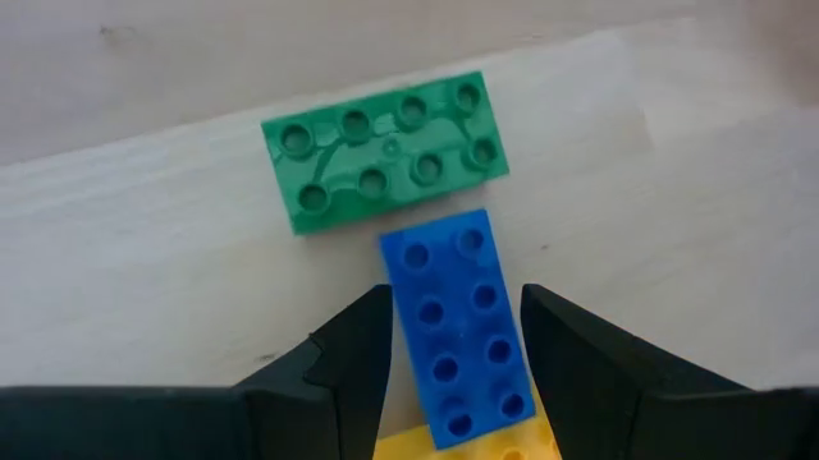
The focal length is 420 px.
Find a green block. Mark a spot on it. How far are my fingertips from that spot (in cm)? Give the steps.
Where the fingertips would meet: at (452, 306), depth ≈ 11.0 cm
Green block: at (376, 152), depth ≈ 11.9 cm
Ahead = object depth - fingertip depth = 11.9 - 11.0 = 0.9 cm
Right of the fingertips ≈ -2.1 cm
Down from the fingertips ≈ -4.2 cm
Total distance = √(ahead² + right² + down²) = √(0.9² + (-2.1)² + (-4.2)²) = 4.8 cm
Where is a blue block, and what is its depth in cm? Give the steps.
Pixel: (439, 254)
Edges: (431, 222), (486, 433)
Apparent size = √((486 - 431)² + (433 - 222)²) = 218 px
Actual size ≈ 6.2 cm
Distance = focal length × actual size / apparent size = 420 × 6.2 / 218 = 11.9 cm
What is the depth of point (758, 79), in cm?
16.4
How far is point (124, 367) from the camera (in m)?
0.12
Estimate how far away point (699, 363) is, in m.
0.16
